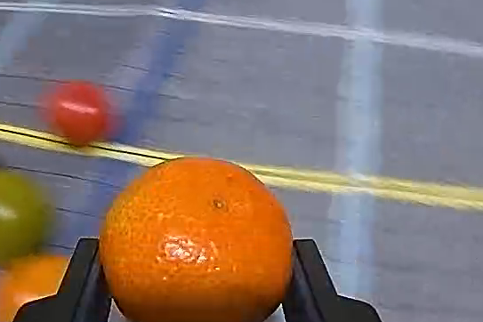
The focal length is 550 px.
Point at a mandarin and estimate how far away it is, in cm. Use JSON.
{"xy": [197, 246], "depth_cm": 9.9}
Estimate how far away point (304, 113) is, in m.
0.254
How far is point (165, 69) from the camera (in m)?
0.284
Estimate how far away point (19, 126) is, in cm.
26.5
